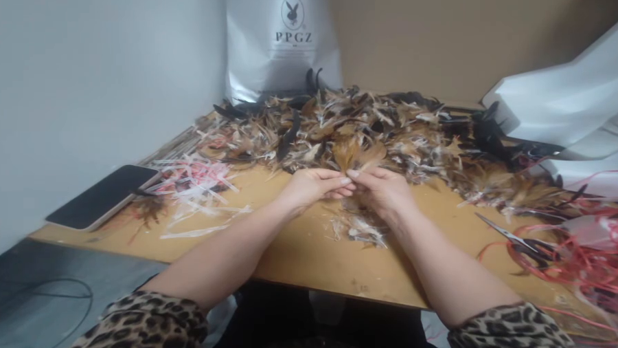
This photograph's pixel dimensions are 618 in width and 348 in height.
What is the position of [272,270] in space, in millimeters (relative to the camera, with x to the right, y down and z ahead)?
(-51, 180, 282)

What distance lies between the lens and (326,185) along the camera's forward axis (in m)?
0.312

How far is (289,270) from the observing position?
28.2 centimetres

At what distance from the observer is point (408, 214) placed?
268 millimetres

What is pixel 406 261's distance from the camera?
11.54 inches

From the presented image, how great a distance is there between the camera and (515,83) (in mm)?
667

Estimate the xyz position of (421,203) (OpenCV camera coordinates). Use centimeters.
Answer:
(21.9, 7.5, 40.5)

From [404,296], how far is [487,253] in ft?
0.566

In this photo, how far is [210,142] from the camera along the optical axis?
51.4cm

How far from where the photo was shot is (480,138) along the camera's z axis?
0.551 m

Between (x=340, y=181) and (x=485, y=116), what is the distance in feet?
1.982

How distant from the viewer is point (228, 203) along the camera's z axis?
14.95 inches

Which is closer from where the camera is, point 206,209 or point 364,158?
point 364,158

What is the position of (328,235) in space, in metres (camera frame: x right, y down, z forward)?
(0.031, 0.128, 0.326)

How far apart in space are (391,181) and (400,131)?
0.576 ft

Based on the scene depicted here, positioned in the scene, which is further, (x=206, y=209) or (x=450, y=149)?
(x=450, y=149)

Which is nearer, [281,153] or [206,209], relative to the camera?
[206,209]

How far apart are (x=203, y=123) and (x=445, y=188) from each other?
594mm

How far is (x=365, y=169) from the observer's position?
0.318 meters

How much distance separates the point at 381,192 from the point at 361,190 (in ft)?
0.159

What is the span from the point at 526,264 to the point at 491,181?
0.182 m
